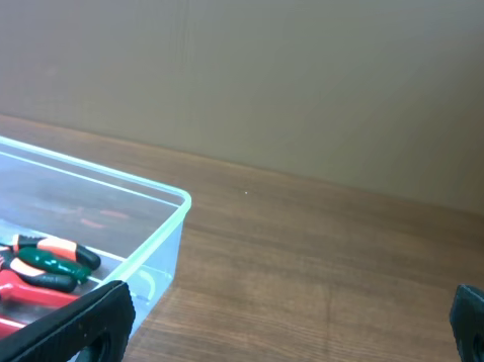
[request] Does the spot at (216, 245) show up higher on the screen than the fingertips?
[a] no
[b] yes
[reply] [b] yes
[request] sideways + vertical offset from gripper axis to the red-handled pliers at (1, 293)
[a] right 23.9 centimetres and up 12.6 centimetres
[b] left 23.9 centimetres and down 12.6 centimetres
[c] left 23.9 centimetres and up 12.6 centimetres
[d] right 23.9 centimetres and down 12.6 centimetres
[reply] [b] left 23.9 centimetres and down 12.6 centimetres
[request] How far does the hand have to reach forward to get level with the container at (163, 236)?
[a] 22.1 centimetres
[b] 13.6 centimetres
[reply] [b] 13.6 centimetres
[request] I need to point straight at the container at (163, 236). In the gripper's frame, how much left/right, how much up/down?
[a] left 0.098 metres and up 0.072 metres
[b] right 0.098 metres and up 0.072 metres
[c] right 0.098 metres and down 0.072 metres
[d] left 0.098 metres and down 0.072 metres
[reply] [d] left 0.098 metres and down 0.072 metres
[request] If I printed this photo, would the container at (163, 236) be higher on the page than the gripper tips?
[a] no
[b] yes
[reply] [b] yes
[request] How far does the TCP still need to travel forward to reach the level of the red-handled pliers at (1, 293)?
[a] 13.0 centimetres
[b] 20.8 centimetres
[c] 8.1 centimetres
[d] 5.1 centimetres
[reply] [a] 13.0 centimetres
